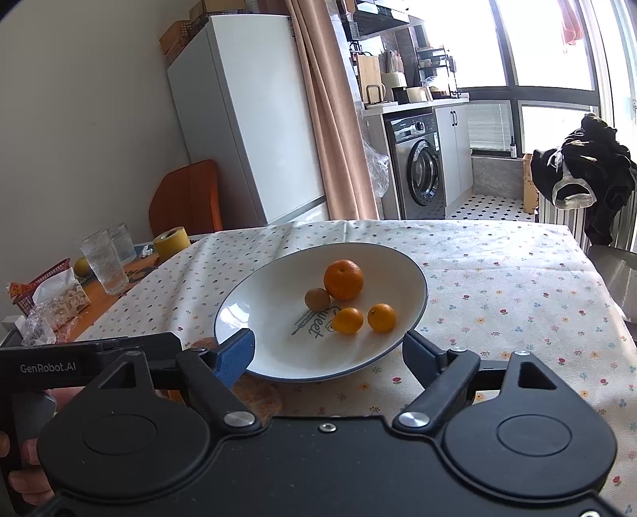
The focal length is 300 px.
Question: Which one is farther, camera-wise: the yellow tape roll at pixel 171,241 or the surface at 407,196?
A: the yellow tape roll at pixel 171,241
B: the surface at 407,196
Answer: B

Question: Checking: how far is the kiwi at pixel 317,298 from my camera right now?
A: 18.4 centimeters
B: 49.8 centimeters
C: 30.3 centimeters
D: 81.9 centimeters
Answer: C

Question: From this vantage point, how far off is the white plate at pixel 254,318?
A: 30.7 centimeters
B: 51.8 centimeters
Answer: A

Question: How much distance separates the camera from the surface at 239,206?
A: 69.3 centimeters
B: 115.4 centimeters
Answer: B

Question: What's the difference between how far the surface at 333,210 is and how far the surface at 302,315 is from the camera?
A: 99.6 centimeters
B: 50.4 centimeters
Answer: A

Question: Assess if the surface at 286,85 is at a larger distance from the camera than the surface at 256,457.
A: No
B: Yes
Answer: B

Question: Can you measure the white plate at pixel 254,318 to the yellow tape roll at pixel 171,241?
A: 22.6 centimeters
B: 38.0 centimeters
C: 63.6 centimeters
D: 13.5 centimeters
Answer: B

